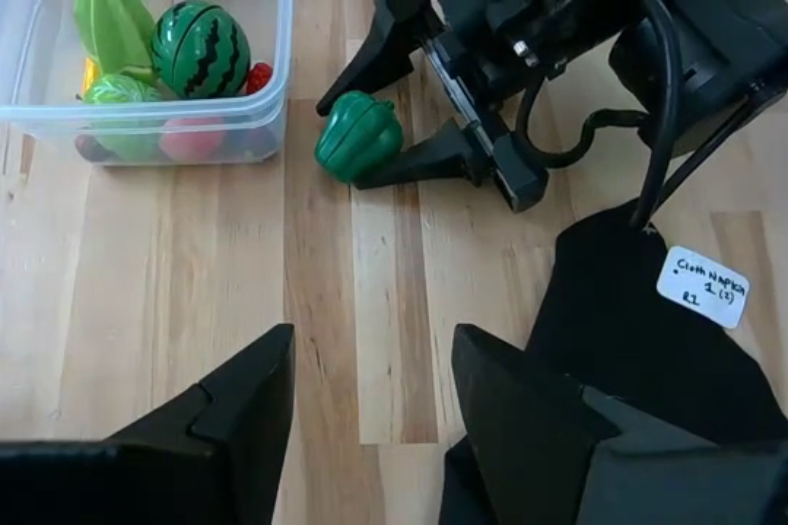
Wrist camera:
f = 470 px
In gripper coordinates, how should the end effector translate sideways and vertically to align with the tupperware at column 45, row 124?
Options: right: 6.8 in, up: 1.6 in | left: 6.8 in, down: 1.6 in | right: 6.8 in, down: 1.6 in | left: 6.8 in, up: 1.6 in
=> left: 6.8 in, up: 1.6 in
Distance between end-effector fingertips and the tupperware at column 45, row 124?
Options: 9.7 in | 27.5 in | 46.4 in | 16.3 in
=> 9.7 in
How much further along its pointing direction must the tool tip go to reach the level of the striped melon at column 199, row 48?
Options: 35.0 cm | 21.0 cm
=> 21.0 cm
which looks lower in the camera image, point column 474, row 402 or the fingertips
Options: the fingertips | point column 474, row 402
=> point column 474, row 402
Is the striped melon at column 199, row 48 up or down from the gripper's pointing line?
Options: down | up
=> up
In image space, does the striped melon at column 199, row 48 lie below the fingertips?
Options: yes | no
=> no
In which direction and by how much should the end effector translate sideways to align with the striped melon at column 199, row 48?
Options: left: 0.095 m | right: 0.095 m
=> left: 0.095 m
